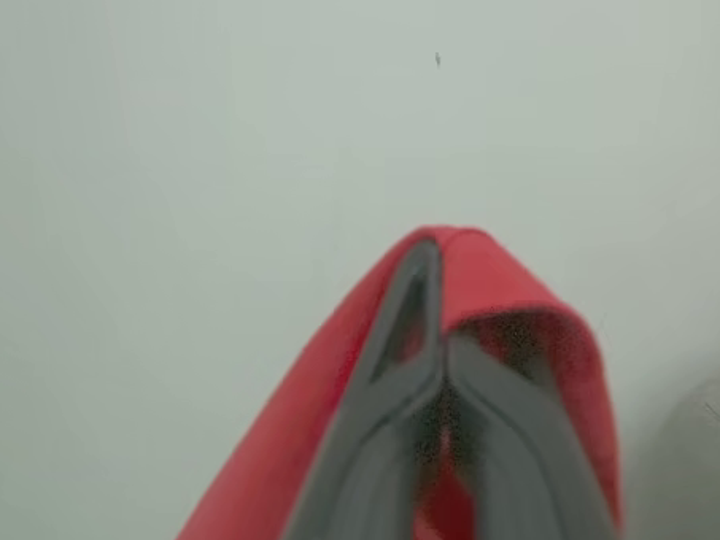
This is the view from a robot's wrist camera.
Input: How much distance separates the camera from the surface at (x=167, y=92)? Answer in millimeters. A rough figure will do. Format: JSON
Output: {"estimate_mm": 478}
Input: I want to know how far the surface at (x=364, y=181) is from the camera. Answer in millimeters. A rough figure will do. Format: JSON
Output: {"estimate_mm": 552}
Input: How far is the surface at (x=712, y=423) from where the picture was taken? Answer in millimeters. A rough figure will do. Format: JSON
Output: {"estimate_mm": 593}
